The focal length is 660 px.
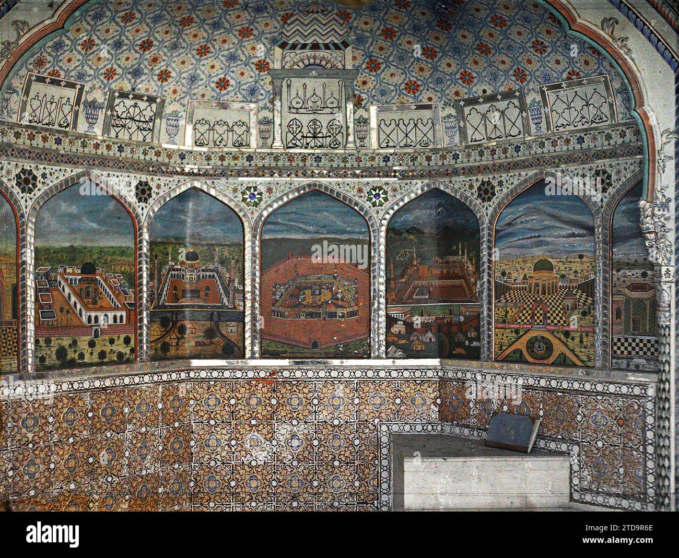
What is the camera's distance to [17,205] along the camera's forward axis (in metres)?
6.55

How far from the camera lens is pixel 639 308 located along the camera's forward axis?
647cm

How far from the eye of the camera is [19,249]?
6551 millimetres

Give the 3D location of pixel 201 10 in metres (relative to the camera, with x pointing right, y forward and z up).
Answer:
(-1.46, 7.04, 2.84)

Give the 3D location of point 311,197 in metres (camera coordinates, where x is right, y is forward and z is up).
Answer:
(-0.34, 7.98, 0.98)

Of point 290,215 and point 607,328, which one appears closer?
point 607,328

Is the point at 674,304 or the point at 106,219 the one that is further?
the point at 106,219

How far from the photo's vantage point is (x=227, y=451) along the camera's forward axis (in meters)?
7.68

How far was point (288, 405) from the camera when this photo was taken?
775 cm

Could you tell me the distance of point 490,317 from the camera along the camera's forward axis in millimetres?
7578

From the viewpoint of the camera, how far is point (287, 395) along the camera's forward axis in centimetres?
776

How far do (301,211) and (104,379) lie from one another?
291 centimetres

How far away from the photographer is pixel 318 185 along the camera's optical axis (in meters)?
7.94

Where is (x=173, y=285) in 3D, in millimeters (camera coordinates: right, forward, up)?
(-1938, 7770, -73)

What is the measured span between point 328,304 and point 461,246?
173 cm

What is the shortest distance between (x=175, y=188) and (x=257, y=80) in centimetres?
157

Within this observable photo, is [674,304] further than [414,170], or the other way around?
[414,170]

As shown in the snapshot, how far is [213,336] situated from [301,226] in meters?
1.67

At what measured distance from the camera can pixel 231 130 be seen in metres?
7.83

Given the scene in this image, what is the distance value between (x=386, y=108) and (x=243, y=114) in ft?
5.53

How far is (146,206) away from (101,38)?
5.94ft
